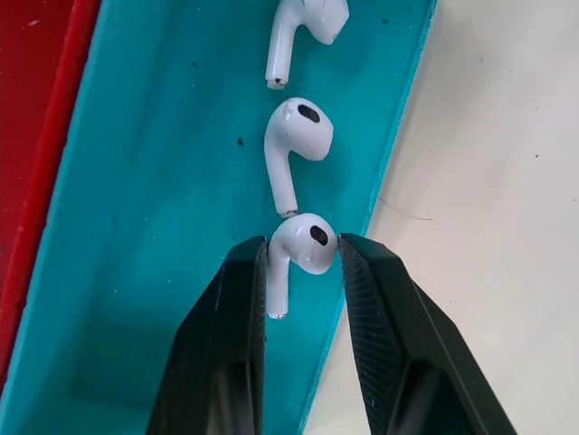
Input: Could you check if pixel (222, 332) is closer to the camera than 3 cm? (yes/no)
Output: no
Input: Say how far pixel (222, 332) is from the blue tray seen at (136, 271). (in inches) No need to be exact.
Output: ~3 in
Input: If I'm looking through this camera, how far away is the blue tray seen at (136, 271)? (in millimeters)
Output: ~117 mm
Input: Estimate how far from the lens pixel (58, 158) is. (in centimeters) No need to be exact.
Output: ~7 cm
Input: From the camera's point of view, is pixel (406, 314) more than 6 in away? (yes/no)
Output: no
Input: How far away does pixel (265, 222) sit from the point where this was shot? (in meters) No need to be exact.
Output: ~0.12 m
